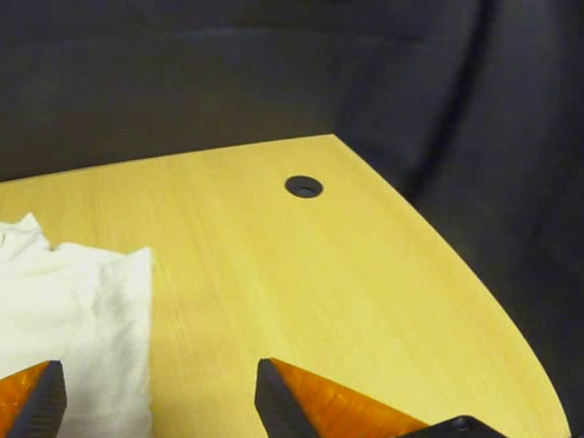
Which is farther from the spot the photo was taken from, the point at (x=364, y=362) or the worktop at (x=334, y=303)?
the worktop at (x=334, y=303)
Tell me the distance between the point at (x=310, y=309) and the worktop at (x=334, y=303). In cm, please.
2.7cm
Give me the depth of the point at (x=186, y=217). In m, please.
0.436m
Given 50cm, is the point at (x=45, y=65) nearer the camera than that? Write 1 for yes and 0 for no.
1
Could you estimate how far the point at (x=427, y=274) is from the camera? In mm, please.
418mm
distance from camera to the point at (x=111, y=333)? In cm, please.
27.8cm
